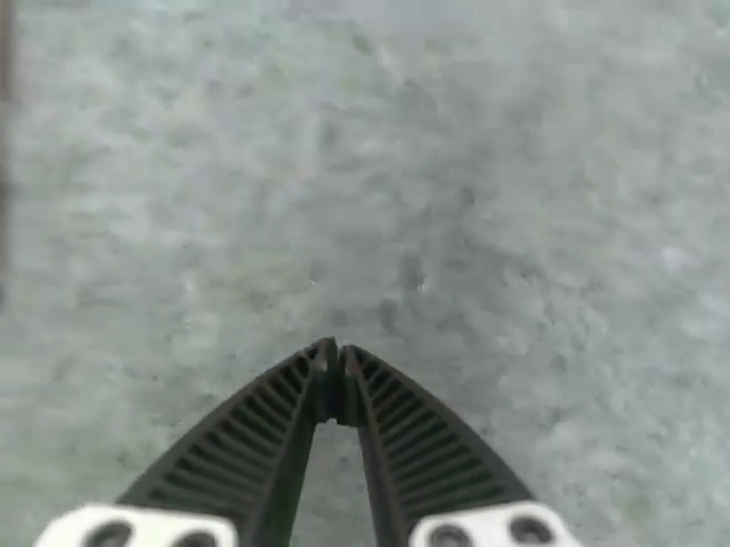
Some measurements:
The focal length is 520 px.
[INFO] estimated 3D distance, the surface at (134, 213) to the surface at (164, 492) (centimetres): 8
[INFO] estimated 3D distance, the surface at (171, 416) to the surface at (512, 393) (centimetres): 9
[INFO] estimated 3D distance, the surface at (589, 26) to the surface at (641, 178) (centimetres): 5
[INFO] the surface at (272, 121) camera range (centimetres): 15
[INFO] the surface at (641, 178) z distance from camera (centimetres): 17
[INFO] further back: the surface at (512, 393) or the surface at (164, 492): surface at (512, 393)
